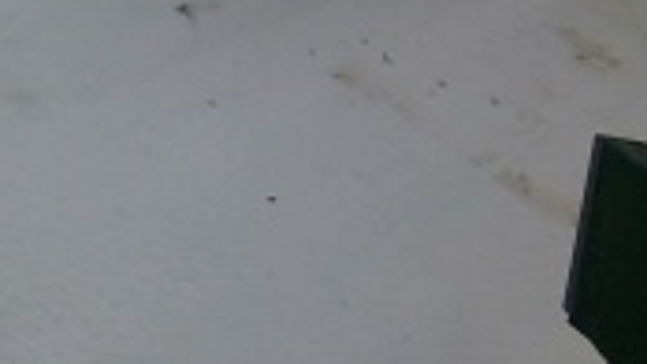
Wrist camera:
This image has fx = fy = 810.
[request] Looking at this photo, what's the depth of the point at (358, 176)? Tell me briefly.
[reply] It's about 7.5 inches away.
[request] What is the distance between the camera and the point at (433, 273)? Tell me briefly.
[reply] About 6.8 inches from the camera.
[request] What's the z-distance of the point at (637, 91) from the camera? Tell me briefly.
[reply] Roughly 9.4 inches.
[request] The point at (570, 235): less than 4.8 inches from camera? Answer yes or no.
[reply] No
[request] Is the point at (481, 150) set back farther from the camera than the point at (206, 343)? Answer yes or no.
[reply] Yes
